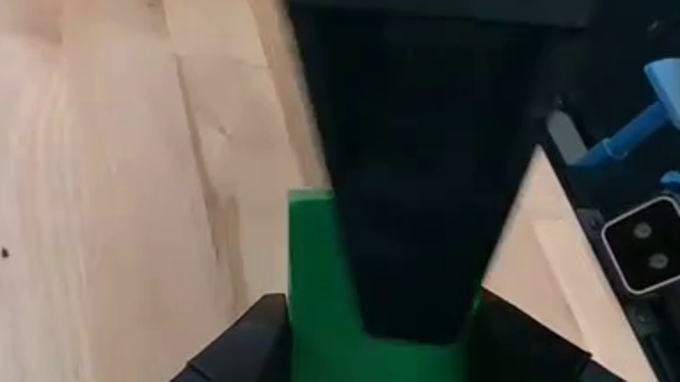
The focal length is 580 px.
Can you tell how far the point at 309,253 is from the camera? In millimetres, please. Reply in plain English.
It's 78 mm away.
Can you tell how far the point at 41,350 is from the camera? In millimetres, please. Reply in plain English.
It's 162 mm away.
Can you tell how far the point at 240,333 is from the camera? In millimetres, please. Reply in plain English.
It's 84 mm away.
